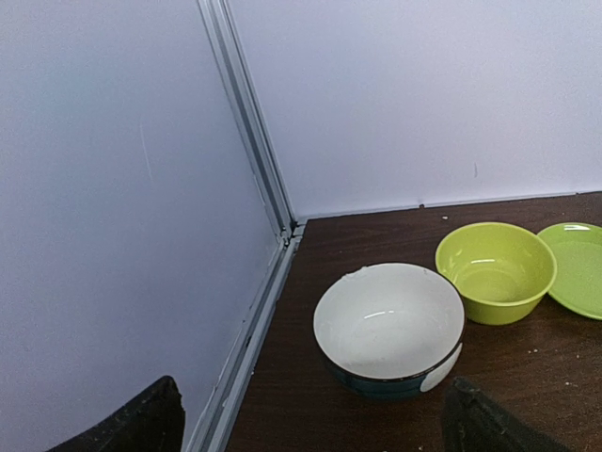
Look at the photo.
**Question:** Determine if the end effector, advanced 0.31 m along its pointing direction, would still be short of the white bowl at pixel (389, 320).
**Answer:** No

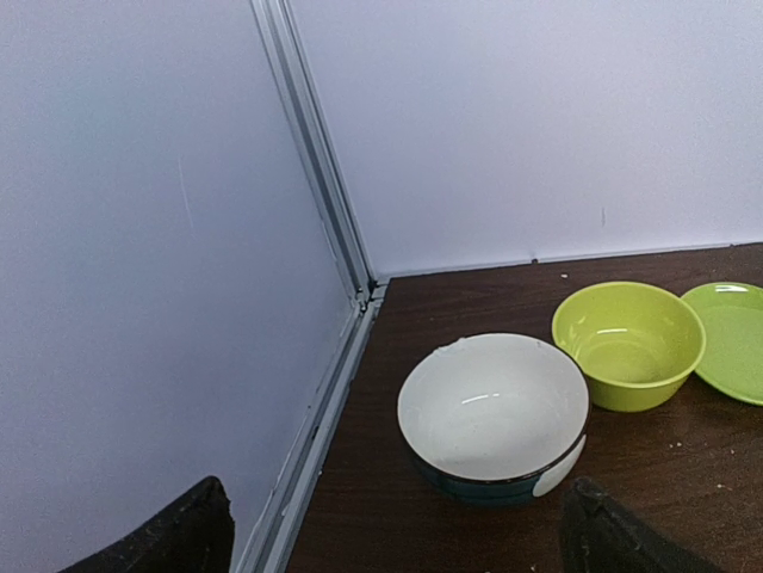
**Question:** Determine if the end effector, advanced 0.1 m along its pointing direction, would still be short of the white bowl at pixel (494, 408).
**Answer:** Yes

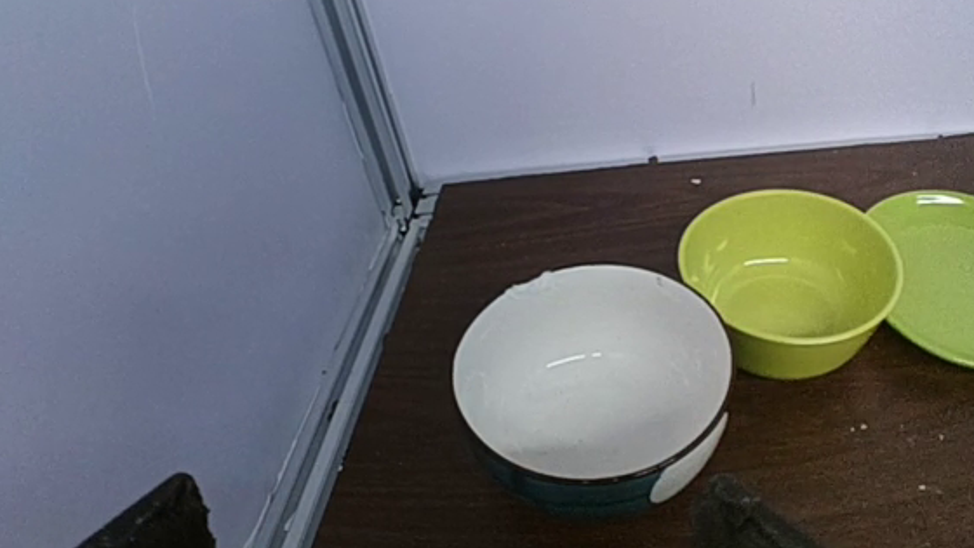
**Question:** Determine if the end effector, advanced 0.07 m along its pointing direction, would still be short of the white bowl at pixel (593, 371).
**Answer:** Yes

